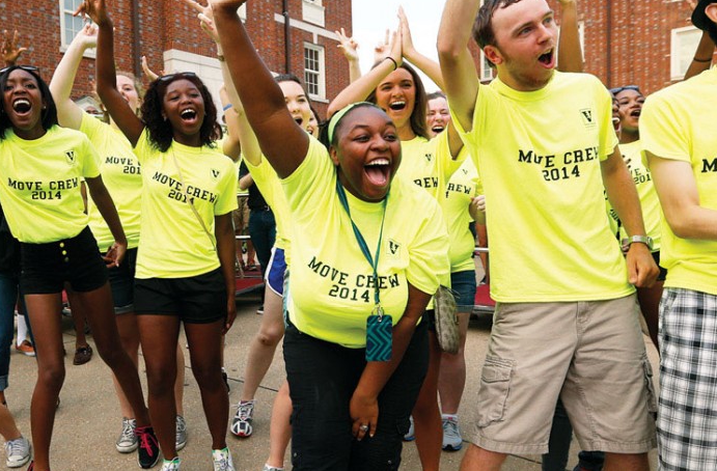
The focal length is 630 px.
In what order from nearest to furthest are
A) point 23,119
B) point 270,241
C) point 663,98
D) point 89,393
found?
point 663,98
point 23,119
point 89,393
point 270,241

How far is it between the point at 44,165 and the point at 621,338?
2.82m

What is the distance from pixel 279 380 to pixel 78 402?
1485 millimetres

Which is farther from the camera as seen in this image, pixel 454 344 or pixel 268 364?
pixel 268 364

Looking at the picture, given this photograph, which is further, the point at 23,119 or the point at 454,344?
the point at 23,119

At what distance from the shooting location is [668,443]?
78.8 inches

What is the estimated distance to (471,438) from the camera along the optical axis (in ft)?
7.76

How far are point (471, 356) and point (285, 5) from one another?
599 inches

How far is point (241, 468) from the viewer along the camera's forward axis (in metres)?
3.39

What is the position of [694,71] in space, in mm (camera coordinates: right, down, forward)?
(1629, -795, 3070)

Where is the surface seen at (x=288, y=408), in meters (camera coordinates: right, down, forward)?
(-0.35, 0.87, 3.11)

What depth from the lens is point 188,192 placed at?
10.6 feet

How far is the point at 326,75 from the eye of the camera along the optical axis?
19974mm

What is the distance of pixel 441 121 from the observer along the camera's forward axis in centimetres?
461

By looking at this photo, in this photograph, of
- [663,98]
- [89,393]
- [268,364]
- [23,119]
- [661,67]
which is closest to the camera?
[663,98]

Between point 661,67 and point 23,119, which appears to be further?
point 661,67

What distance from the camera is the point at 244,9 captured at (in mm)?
16791

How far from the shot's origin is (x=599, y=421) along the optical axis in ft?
7.42

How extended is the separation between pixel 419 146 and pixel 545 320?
134cm

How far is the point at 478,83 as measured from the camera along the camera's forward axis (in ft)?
7.55

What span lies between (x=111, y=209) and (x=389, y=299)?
217 cm

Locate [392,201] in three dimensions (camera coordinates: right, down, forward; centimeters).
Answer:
(12, -12, 220)

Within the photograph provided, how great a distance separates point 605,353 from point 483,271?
18.6ft
